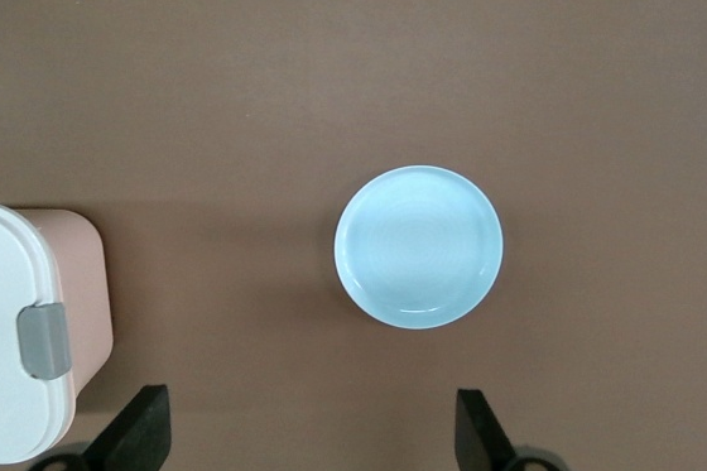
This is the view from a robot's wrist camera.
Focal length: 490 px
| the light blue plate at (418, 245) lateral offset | right: 9.1 cm |
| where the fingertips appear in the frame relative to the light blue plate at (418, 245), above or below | below |
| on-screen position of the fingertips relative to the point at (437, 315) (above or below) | below |
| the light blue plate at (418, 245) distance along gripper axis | 38.9 cm |
